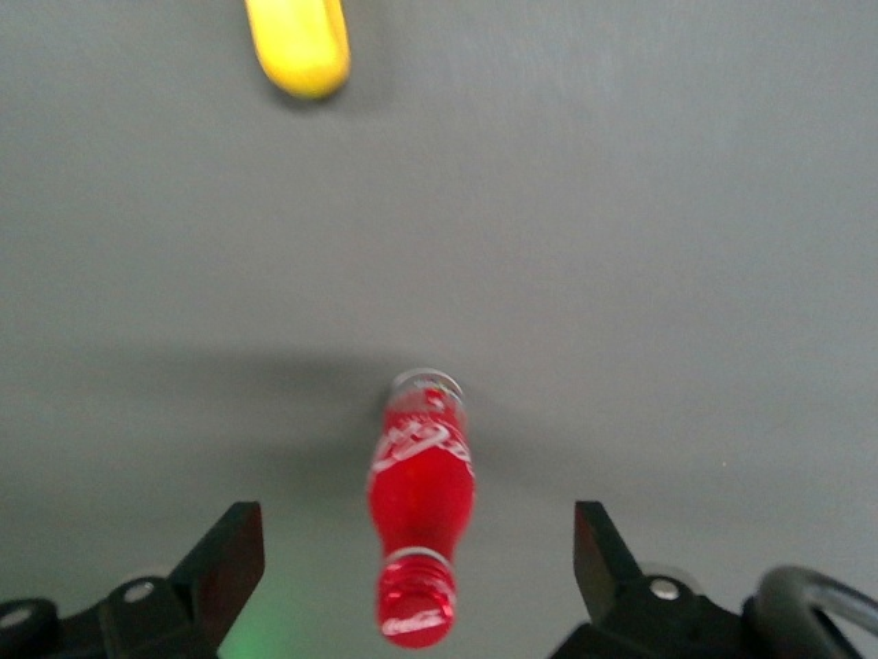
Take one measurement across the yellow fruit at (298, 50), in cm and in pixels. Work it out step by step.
Actual size ≈ 4.7 cm
Endpoints: (255, 50), (350, 50)
Size in the image = 350 - 255 = 95 px
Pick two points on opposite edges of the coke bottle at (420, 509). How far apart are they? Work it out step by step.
Actual size ≈ 4.2 cm
Endpoints: (367, 506), (471, 513)
Size in the image = √((471 - 367)² + (513 - 506)²) = 104 px
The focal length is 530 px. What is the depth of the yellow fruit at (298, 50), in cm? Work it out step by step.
Depth = focal length × actual size / size in the image = 530 × 4.7 / 95 = 26.2 cm
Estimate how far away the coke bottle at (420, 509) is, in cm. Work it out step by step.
Depth = focal length × actual size / size in the image = 530 × 4.2 / 104 = 21.4 cm
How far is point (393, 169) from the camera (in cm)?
30.9
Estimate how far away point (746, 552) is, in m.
0.39
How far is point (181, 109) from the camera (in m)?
0.29
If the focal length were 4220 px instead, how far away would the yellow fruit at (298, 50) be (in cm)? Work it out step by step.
Depth = focal length × actual size / size in the image = 4220 × 4.7 / 95 = 208.8 cm
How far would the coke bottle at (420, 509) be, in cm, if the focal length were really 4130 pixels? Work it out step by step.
Depth = focal length × actual size / size in the image = 4130 × 4.2 / 104 = 166.8 cm
